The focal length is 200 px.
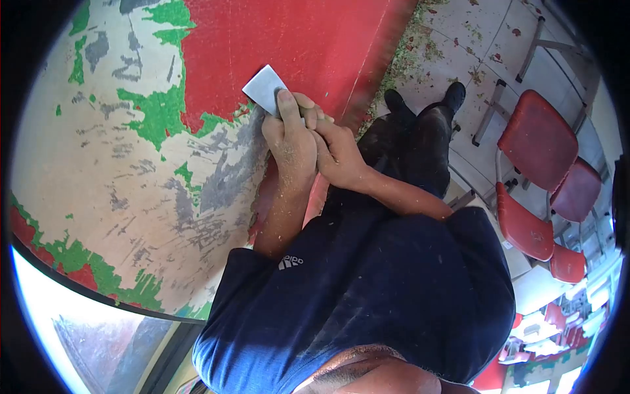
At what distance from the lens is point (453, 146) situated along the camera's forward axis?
106.4 cm

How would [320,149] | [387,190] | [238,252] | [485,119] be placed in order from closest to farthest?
[320,149] → [387,190] → [238,252] → [485,119]

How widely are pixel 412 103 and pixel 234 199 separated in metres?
1.21

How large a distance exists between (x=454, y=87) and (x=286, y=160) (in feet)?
4.11

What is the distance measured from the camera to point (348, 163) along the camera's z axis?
262mm

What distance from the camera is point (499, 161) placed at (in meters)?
0.59

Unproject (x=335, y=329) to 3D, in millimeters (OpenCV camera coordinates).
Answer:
(15, 125, 176)

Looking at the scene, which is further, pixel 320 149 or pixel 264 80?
pixel 320 149

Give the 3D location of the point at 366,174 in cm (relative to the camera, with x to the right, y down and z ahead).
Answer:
(6.5, -4.5, 28.4)

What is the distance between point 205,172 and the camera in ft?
0.65

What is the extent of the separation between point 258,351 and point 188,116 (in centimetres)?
24.6

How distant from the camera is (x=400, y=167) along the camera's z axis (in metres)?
0.50

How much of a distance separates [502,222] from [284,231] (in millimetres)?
741

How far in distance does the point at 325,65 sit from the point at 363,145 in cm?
37.2

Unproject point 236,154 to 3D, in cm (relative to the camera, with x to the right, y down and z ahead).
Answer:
(-10.8, -6.6, 23.8)

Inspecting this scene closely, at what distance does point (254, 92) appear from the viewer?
18.5cm

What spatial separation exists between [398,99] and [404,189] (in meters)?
1.07

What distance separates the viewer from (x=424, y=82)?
0.93 m

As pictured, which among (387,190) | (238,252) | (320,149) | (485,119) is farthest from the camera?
(485,119)

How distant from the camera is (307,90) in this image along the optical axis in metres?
0.31

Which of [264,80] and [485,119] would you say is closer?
[264,80]

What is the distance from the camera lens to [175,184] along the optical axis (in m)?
0.16
